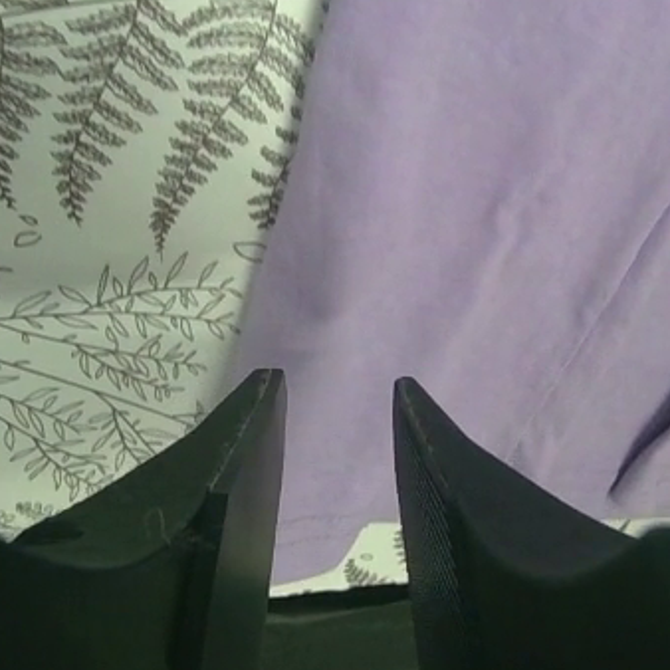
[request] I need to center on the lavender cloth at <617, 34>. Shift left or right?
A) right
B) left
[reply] A
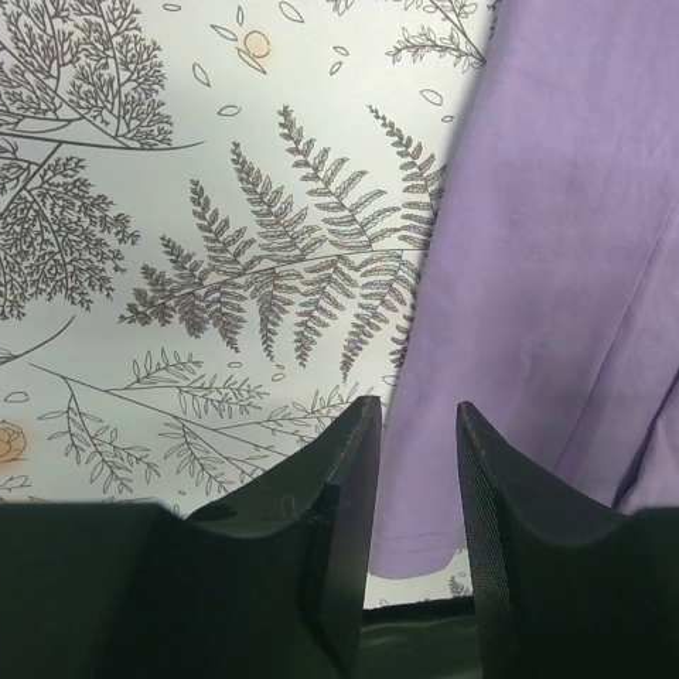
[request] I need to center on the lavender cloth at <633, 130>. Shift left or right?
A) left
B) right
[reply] B
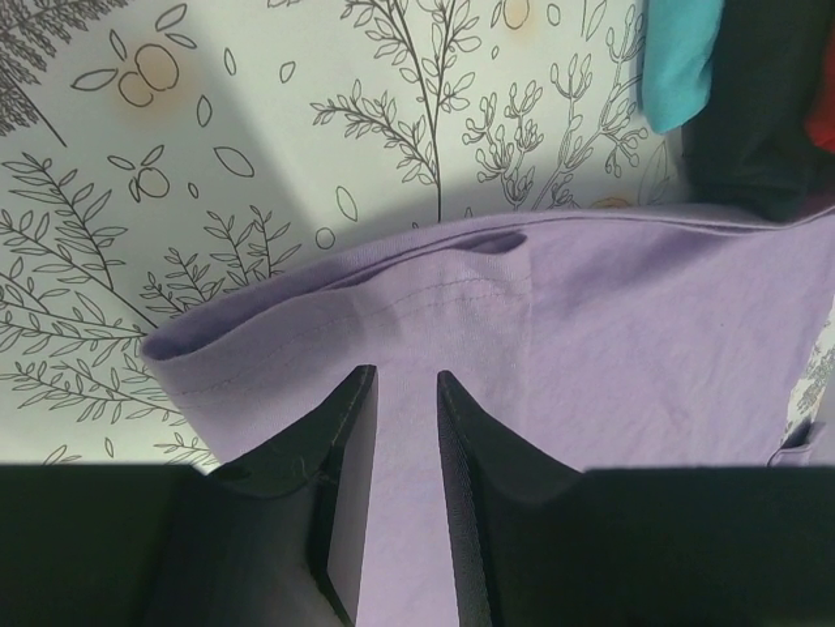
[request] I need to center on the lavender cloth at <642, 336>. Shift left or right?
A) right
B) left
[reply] A
